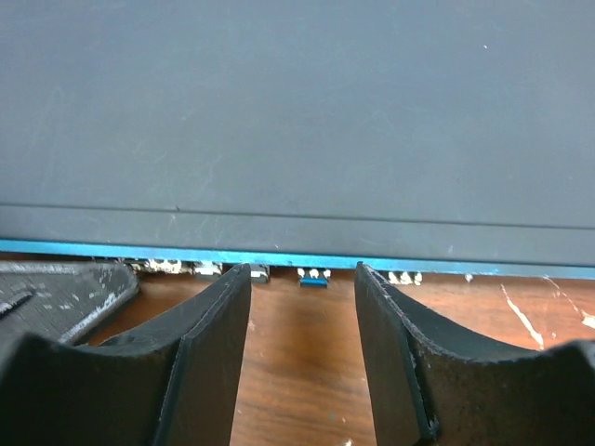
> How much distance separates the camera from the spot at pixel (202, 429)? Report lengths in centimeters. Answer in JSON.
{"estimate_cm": 8.1}
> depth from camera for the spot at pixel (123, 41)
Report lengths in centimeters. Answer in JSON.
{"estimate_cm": 17.1}
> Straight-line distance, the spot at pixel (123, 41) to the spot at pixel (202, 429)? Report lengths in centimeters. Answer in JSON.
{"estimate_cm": 17.3}
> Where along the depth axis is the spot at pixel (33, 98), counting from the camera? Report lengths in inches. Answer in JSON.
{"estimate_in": 6.6}
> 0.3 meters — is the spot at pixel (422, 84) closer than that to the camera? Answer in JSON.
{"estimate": true}
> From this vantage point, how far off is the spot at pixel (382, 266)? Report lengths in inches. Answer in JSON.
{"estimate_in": 6.0}
